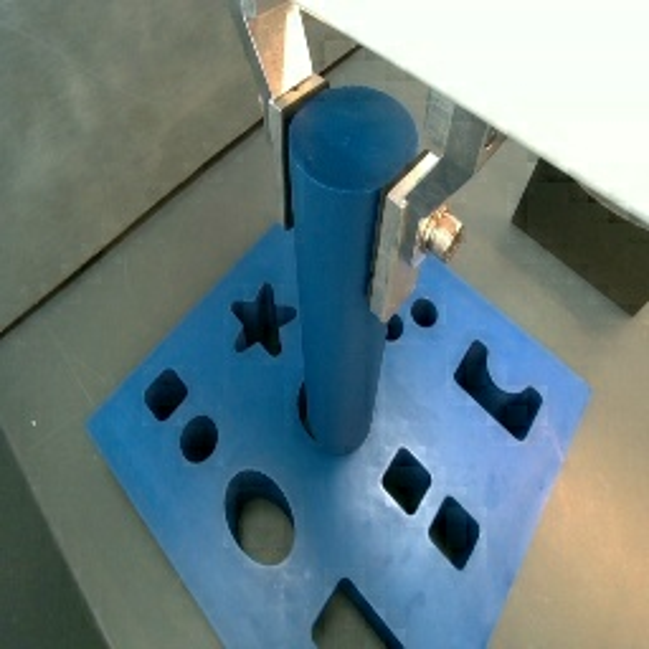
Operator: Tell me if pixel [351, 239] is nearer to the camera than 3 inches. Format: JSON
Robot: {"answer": false}
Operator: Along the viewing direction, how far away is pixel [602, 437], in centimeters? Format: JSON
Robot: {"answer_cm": 29.4}
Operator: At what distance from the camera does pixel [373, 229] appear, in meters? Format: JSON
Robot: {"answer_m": 0.125}
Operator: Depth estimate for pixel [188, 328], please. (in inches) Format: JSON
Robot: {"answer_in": 10.7}
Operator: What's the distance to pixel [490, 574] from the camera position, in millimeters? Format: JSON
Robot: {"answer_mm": 211}
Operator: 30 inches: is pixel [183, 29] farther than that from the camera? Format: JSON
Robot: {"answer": false}
